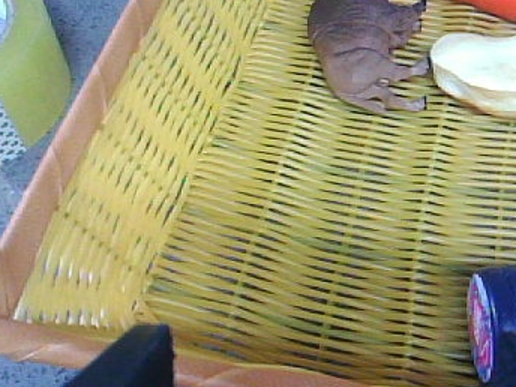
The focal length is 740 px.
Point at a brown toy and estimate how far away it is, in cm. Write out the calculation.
Location: (356, 27)
Edge pixels: (308, 33), (419, 28)
Span in pixels = √((419 - 308)² + (33 - 28)²) = 111 px
True span ≈ 5.9 cm
Depth = focal length × true span / span in pixels = 740 × 5.9 / 111 = 39.3 cm
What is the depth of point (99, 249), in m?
0.280
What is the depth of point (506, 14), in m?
0.396
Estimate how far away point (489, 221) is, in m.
0.330
